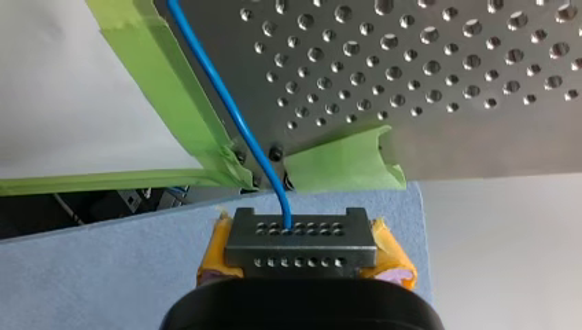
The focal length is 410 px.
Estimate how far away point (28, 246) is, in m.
0.384
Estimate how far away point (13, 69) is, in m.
0.289
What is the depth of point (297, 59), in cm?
23.7
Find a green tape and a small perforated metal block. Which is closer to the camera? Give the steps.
Green tape: at (342, 165), depth ≈ 28.4 cm
Small perforated metal block: at (324, 249), depth ≈ 10.6 cm
Compare the depths: 10.6 < 28.4
Answer: small perforated metal block
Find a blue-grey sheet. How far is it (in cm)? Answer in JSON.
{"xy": [98, 277], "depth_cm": 40.7}
